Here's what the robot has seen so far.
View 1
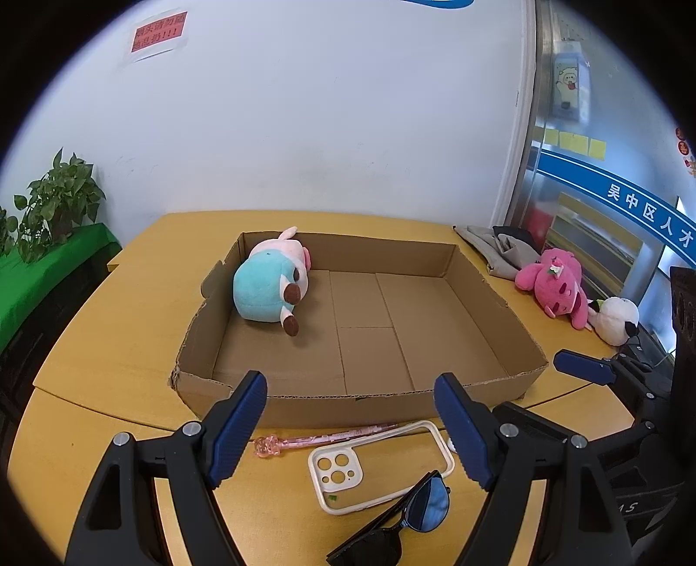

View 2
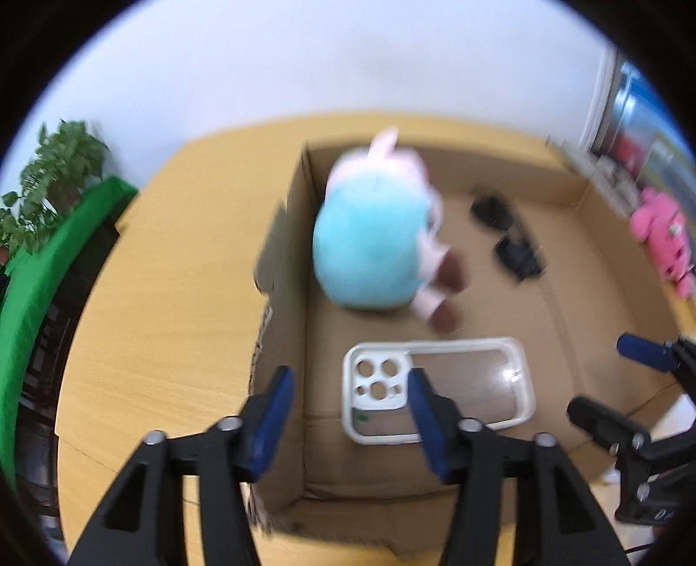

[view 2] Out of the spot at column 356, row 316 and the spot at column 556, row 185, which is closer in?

The spot at column 356, row 316

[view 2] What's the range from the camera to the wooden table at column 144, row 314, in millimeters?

219 millimeters

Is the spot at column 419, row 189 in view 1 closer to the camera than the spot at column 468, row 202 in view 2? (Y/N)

N

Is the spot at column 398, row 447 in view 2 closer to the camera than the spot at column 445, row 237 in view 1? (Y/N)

Y

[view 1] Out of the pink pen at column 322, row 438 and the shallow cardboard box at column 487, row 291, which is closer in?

The pink pen

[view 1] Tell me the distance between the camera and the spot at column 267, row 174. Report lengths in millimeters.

744 millimeters

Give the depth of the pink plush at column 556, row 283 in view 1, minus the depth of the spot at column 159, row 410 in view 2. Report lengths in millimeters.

290 millimeters

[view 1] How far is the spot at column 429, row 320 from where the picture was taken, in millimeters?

422 millimeters

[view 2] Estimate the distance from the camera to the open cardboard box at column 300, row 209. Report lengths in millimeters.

234 millimeters

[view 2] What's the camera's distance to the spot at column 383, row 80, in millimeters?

497 millimeters

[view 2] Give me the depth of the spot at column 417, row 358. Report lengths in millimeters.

203 millimeters

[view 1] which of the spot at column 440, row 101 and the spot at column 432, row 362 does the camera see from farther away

The spot at column 440, row 101

